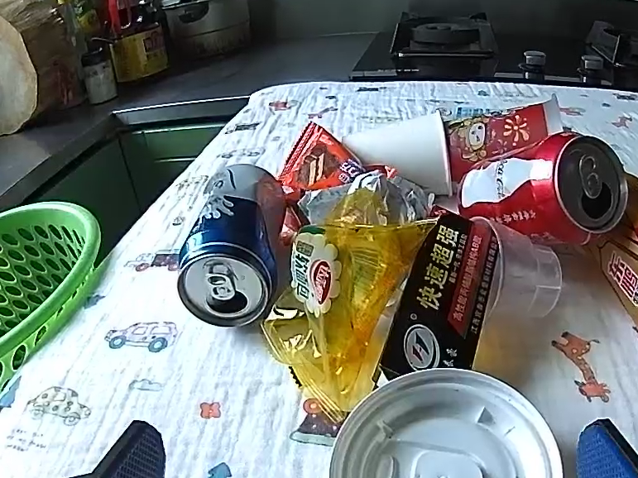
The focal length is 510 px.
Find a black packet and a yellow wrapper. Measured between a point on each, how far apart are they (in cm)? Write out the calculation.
Black packet: at (443, 298), depth ≈ 25.2 cm
Yellow wrapper: at (343, 298), depth ≈ 24.0 cm
Offset across the image ≈ 4.9 cm
Depth offset = 25.2 − 24.0 = 1.2 cm
Distance = √(offset across the image² + depth offset²) = √(4.9² + 1.2²) = 5.0 cm
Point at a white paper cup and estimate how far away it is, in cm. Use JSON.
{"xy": [410, 145], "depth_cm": 38.9}
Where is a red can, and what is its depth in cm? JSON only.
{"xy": [542, 203], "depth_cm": 25.8}
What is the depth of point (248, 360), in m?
0.29
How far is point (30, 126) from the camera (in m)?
0.84
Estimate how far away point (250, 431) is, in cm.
24.7
